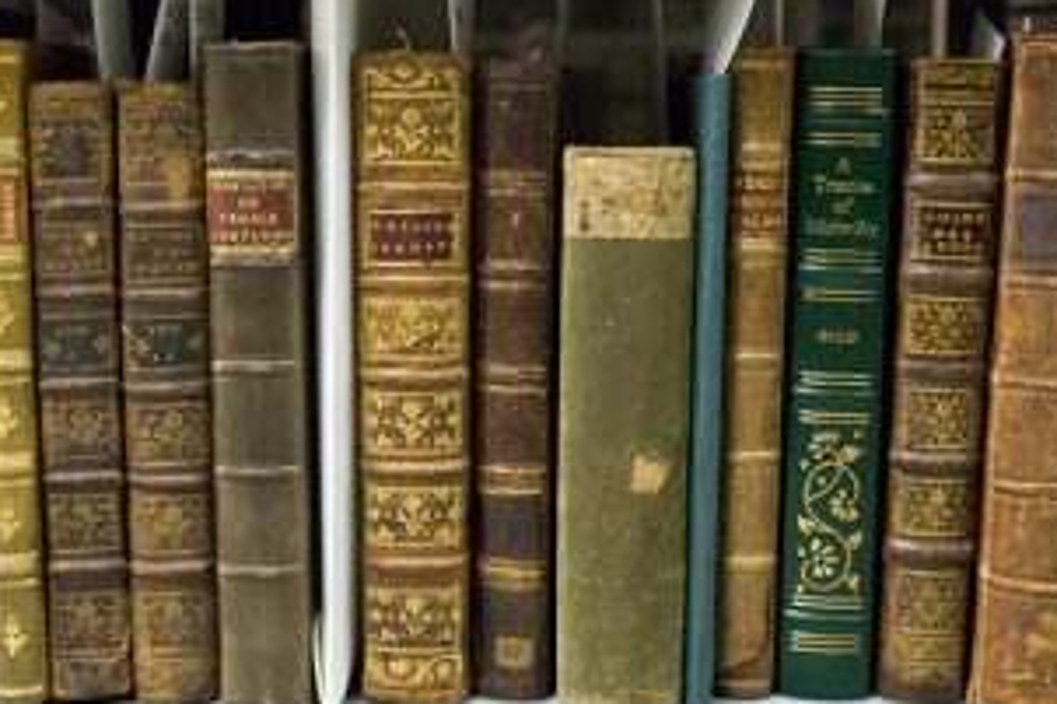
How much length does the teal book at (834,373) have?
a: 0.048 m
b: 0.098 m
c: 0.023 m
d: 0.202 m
d
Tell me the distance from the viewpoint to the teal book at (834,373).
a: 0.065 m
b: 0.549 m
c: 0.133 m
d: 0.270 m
b
